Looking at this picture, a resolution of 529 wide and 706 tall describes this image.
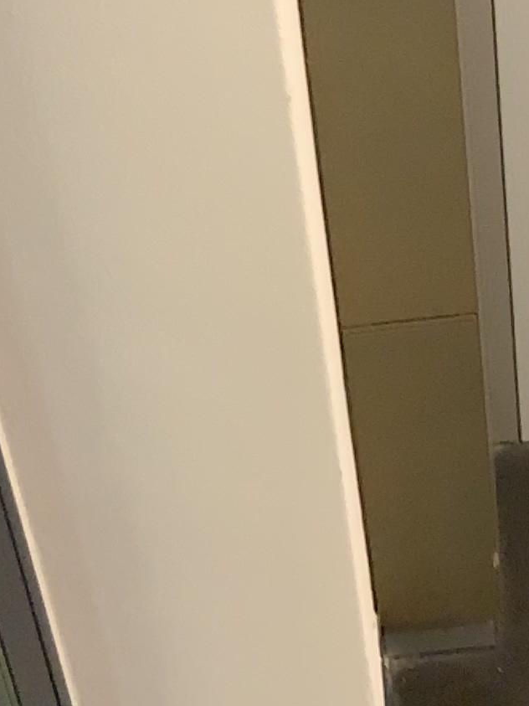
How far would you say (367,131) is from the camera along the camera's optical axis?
1.56 m

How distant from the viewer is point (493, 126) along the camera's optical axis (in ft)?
6.73

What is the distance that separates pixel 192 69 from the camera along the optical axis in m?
1.16

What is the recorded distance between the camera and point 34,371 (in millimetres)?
1324

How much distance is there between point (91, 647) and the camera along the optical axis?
1.52 m

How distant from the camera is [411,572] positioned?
1940 millimetres

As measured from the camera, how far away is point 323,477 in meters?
1.41

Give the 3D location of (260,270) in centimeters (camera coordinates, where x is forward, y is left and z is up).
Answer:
(126, 0, 8)

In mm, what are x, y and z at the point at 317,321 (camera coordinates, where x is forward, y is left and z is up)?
(1309, -51, 31)

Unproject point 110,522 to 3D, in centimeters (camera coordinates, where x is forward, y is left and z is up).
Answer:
(142, 16, -17)

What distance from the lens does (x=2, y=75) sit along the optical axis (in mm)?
1163

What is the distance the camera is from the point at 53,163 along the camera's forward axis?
1208mm
